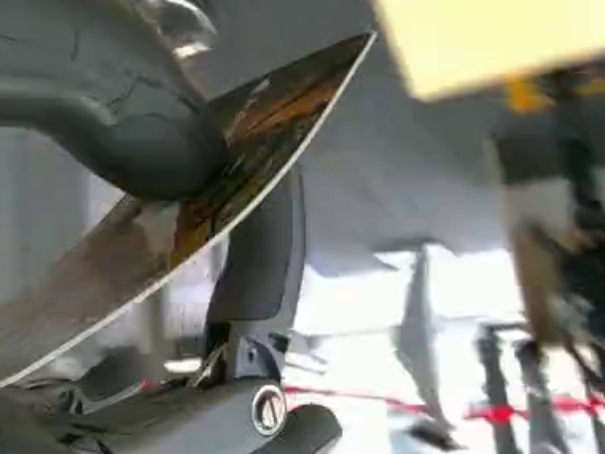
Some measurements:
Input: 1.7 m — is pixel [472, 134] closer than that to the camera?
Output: No
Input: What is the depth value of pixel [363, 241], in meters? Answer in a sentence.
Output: The distance from the camera to pixel [363, 241] comes out to 3.41 m.
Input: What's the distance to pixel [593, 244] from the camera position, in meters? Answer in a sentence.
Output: The picture puts pixel [593, 244] at a depth of 1.85 m.
